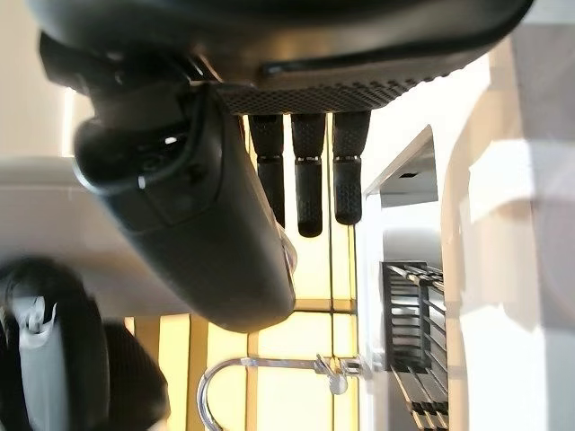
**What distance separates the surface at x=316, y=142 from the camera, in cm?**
13.8 cm

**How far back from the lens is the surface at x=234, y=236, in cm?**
6.4 cm

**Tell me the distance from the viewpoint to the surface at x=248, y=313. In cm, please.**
8.4 cm

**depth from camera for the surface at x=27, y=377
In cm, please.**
13.3 cm

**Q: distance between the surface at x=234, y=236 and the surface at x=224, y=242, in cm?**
0.3 cm

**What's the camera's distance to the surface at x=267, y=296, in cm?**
8.2 cm

